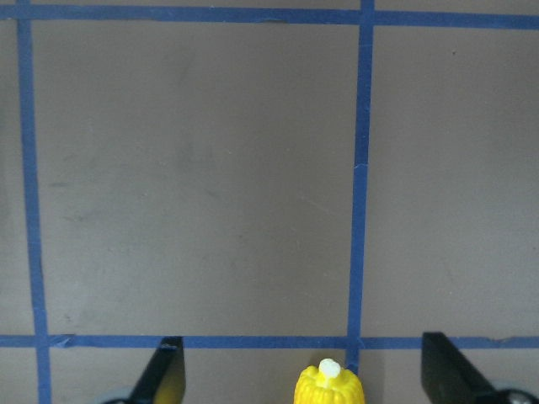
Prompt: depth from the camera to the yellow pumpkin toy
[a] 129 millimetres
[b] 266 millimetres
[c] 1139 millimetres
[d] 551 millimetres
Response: b

